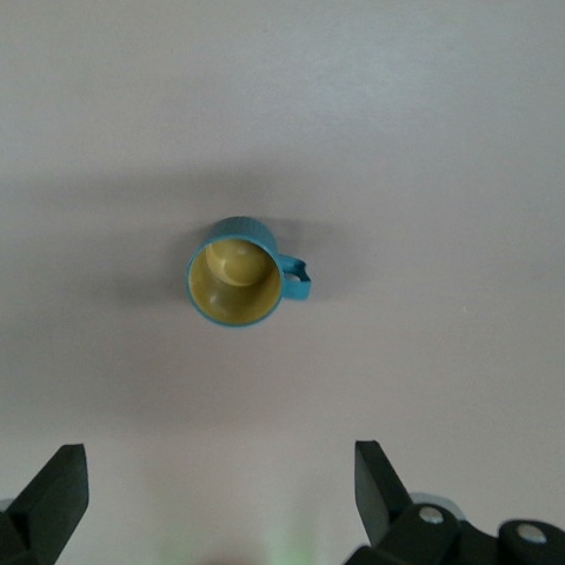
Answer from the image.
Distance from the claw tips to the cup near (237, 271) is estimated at 12.7 inches.
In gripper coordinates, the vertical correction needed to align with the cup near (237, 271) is 1.4 inches up.
